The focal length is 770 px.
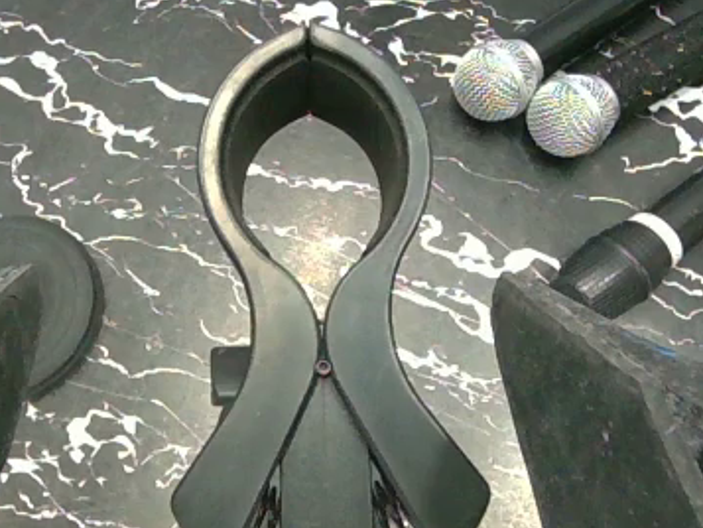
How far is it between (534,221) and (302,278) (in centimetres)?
15.1

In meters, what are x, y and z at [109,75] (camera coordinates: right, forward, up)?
(-0.167, 0.512, 0.130)

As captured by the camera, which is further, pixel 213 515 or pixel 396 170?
pixel 396 170

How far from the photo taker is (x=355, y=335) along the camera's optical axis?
0.443 ft

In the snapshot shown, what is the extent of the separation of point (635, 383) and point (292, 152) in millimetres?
420

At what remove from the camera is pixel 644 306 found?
486 millimetres

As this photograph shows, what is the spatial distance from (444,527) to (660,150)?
0.45 meters

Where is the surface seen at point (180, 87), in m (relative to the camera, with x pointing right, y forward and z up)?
(-0.117, 0.512, 0.120)

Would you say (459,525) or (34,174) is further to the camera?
(34,174)

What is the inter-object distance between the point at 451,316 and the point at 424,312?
17 millimetres

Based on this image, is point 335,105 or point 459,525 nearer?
point 459,525

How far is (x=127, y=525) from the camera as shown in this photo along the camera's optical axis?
0.43 m

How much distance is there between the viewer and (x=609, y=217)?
19.76 inches

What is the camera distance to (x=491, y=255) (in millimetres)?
489

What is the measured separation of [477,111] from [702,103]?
0.16m

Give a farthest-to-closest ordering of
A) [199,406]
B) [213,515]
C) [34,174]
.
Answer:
[34,174], [199,406], [213,515]

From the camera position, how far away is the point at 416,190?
0.14 metres

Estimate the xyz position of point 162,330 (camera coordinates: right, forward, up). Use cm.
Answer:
(-11.4, 46.2, -4.0)

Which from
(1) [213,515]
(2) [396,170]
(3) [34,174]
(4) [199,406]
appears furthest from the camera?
(3) [34,174]

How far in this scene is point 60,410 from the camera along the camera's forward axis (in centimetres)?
44.4

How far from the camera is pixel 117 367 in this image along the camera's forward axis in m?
0.45

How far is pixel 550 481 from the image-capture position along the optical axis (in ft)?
0.42

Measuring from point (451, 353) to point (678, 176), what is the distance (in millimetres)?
192
